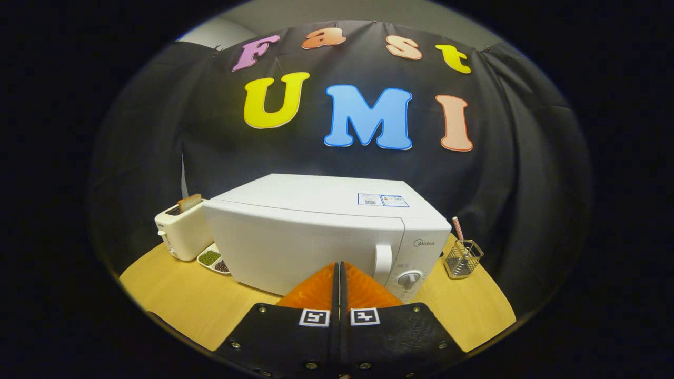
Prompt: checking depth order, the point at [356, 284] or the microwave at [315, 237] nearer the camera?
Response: point at [356, 284]

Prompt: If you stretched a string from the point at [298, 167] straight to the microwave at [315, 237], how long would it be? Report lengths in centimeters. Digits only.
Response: 52

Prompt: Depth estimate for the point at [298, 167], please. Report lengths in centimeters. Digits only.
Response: 67

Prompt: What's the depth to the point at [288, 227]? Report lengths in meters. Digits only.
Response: 0.21

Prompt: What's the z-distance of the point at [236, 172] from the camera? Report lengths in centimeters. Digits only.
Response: 70

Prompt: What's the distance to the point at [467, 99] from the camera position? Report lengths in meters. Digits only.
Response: 0.50

